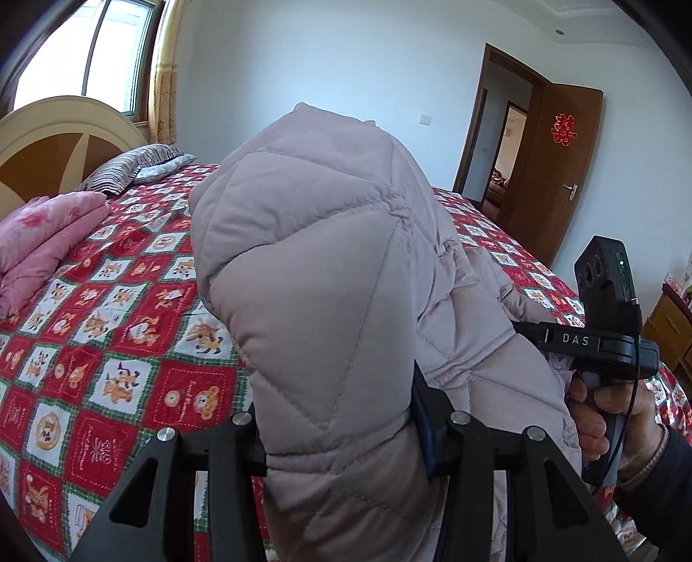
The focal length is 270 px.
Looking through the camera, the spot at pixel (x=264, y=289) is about 3.4 in away.
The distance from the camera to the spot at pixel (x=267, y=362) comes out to 3.2 in.
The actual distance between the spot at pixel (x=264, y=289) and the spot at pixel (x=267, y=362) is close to 1.0 in.
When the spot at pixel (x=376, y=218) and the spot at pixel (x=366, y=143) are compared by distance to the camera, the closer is the spot at pixel (x=376, y=218).
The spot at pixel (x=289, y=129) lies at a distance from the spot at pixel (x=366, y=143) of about 1.6 in.
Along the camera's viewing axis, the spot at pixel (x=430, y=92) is 67.5 in out.
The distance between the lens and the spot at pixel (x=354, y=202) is 4.1 in.
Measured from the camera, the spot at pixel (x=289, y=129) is 4.5 in away.
